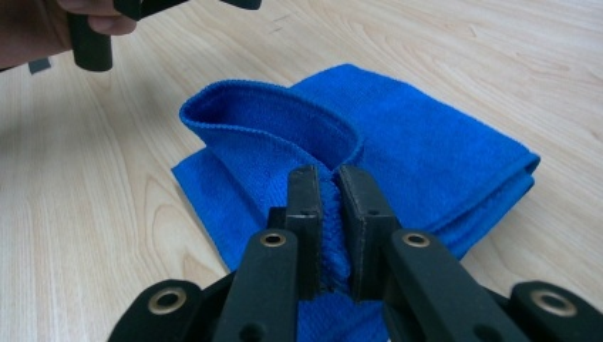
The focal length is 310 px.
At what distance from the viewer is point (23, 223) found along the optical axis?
0.200 meters

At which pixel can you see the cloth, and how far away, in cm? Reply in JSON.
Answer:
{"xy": [428, 151], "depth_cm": 15.6}

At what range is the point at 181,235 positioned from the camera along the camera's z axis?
0.176 m

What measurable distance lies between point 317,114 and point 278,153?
40mm

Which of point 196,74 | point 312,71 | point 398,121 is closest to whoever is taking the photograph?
point 398,121

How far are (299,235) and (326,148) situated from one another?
0.087 metres

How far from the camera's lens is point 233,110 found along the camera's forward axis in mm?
158

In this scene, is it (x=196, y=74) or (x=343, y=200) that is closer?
(x=343, y=200)

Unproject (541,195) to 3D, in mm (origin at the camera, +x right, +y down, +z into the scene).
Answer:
(127, 13, 162)

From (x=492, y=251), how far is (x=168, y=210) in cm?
17.9

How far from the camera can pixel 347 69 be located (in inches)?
8.07

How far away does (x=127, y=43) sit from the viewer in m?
0.353

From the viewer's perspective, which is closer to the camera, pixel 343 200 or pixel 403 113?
pixel 343 200

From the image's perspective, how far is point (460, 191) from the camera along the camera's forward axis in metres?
0.130

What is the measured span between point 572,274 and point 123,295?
0.701 ft

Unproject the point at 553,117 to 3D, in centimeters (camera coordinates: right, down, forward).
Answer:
(16.1, -3.4, 19.5)

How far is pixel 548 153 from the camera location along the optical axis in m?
0.178

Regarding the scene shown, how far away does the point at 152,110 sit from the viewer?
10.24 inches
